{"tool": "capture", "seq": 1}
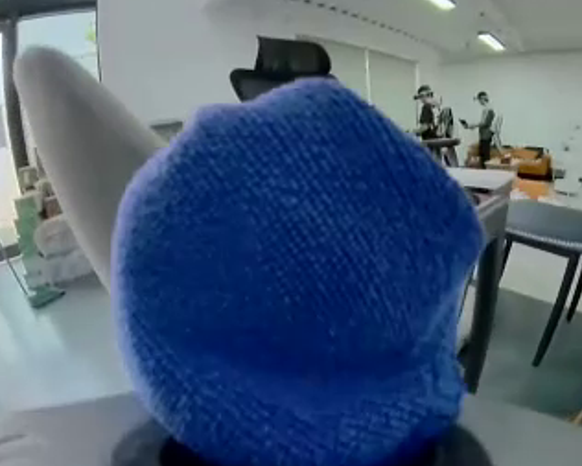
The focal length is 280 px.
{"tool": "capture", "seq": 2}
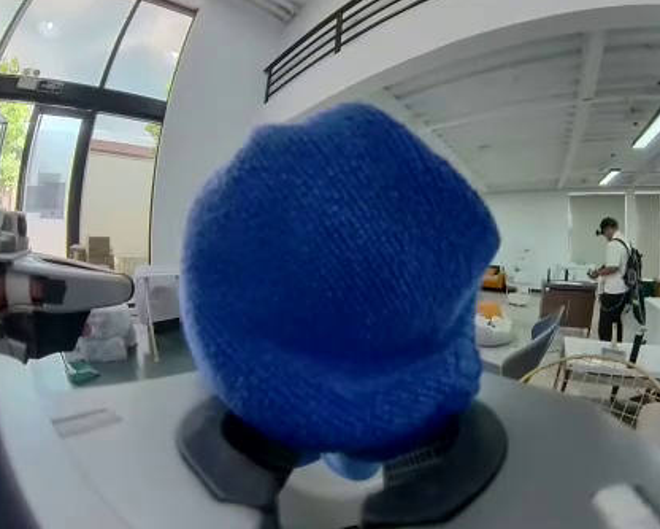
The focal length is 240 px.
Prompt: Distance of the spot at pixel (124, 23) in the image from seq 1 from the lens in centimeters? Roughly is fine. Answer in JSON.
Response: {"estimate_cm": 225}

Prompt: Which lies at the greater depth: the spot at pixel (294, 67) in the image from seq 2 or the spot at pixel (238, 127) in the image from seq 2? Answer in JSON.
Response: {"estimate": "spot at pixel (238, 127) in the image from seq 2"}

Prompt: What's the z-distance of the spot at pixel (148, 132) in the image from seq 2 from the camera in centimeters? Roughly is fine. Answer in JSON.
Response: {"estimate_cm": 250}

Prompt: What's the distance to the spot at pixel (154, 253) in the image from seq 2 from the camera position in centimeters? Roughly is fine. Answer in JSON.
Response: {"estimate_cm": 266}

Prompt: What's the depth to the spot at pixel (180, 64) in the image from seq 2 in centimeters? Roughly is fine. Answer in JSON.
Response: {"estimate_cm": 228}

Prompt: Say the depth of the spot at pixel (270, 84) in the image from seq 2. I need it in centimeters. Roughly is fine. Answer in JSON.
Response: {"estimate_cm": 290}

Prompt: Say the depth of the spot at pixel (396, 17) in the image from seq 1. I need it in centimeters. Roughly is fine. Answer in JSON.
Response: {"estimate_cm": 357}

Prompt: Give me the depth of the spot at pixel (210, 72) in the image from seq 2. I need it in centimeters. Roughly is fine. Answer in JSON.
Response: {"estimate_cm": 251}

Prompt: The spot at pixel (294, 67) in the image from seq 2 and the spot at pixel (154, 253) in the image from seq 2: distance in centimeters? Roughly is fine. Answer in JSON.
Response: {"estimate_cm": 294}

